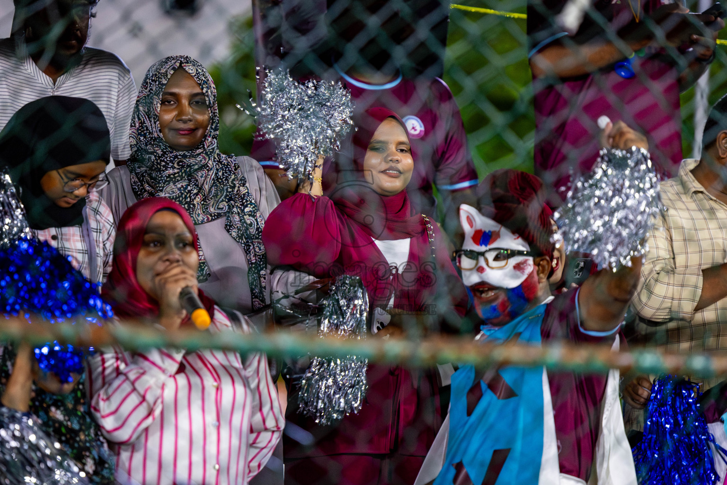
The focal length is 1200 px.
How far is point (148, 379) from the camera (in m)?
2.696
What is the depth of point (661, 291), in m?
3.268
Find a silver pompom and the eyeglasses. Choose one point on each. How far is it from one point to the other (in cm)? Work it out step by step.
Silver pompom: at (337, 373), depth ≈ 304.6 cm
Eyeglasses: at (489, 256), depth ≈ 316.6 cm
Offset across the image ≈ 49.5 cm
Depth offset = 316.6 - 304.6 = 12.0 cm
Straight-line distance = √(offset across the image² + depth offset²) = √(49.5² + 12.0²) = 50.9 cm
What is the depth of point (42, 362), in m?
2.586
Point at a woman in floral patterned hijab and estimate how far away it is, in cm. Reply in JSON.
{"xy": [199, 179], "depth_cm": 318.1}
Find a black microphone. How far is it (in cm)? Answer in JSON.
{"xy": [194, 308], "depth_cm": 268.2}
